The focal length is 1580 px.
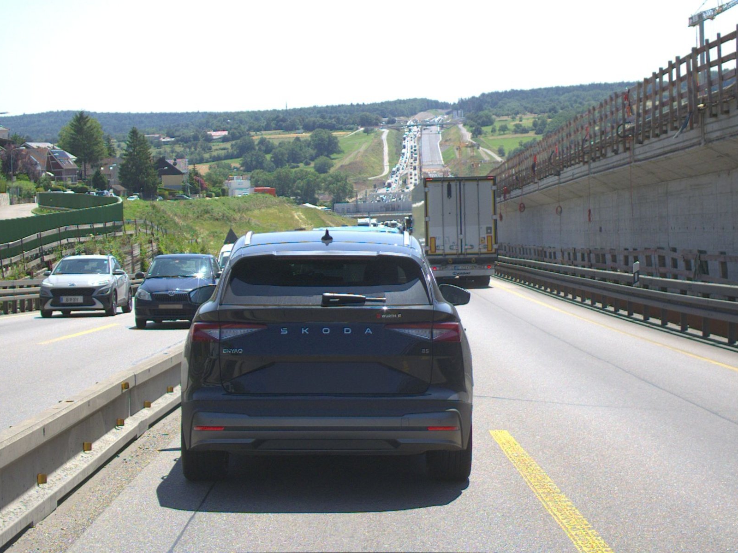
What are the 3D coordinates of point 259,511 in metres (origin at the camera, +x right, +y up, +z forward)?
(-0.63, -1.34, 9.04)

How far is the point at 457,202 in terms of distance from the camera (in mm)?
56295

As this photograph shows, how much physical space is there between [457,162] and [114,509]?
156ft

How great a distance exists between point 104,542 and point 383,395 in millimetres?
1751

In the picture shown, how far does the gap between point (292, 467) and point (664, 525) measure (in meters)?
2.20

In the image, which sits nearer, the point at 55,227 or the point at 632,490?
the point at 632,490

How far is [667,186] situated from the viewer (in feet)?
166

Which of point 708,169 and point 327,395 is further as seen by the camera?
point 708,169

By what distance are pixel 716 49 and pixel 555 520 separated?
98.1ft

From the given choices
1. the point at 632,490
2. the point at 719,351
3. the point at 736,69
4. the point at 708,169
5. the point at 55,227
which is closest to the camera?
the point at 632,490

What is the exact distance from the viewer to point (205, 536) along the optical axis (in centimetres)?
826

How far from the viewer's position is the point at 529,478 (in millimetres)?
10535

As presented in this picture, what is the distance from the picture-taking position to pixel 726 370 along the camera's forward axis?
64.7 feet

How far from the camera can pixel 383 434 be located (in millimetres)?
8834

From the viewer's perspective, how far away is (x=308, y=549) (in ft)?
26.3

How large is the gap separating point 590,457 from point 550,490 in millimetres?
1686

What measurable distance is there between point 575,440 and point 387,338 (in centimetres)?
396

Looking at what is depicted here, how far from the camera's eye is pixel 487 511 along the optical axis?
9.01 metres

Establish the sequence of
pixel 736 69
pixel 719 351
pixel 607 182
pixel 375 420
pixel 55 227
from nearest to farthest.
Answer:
pixel 375 420
pixel 719 351
pixel 736 69
pixel 55 227
pixel 607 182

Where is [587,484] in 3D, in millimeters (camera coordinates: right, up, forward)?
(1393, -1320, 10107)

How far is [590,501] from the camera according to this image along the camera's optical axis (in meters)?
9.51

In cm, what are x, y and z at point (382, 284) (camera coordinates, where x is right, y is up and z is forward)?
(8, -4, 912)

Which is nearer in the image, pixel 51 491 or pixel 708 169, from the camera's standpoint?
pixel 51 491
